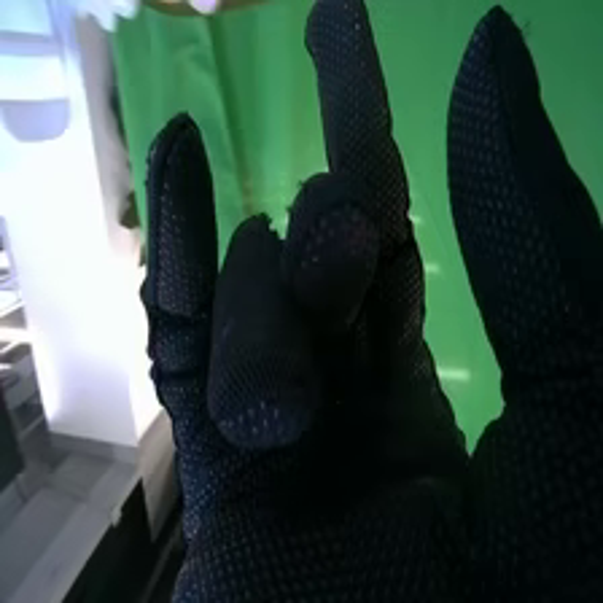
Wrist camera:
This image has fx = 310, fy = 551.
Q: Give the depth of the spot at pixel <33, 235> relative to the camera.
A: That's 286.3 cm.
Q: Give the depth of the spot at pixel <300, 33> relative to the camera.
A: That's 73.4 cm.
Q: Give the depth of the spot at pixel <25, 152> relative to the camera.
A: That's 270.2 cm.
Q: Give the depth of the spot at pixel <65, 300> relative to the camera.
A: That's 294.1 cm.
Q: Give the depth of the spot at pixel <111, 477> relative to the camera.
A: That's 310.7 cm.
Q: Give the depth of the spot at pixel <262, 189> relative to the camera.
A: That's 84.6 cm.
